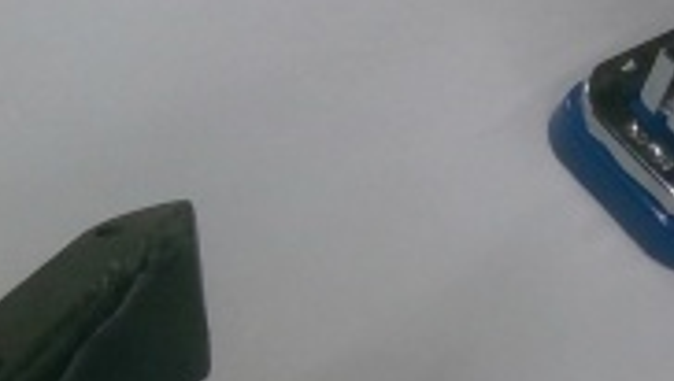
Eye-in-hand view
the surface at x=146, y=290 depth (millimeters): 82
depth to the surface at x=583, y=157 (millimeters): 186
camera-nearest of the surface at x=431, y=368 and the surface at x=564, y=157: surface at x=431, y=368
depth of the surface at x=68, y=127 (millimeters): 199
